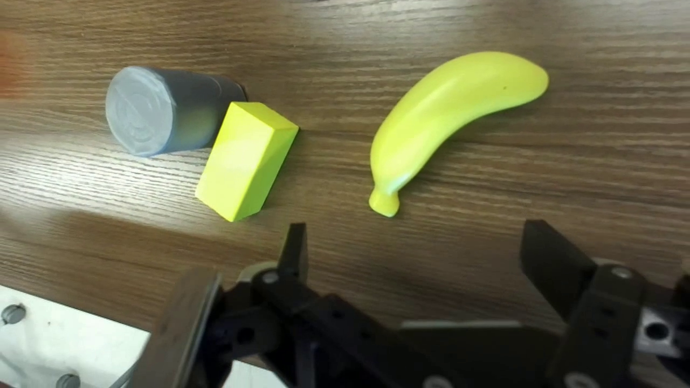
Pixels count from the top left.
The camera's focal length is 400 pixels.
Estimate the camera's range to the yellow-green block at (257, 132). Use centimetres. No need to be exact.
21 centimetres
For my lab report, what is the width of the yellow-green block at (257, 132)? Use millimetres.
39 millimetres
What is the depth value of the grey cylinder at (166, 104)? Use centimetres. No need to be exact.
19 centimetres
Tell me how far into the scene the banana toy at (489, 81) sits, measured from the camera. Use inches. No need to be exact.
7 inches
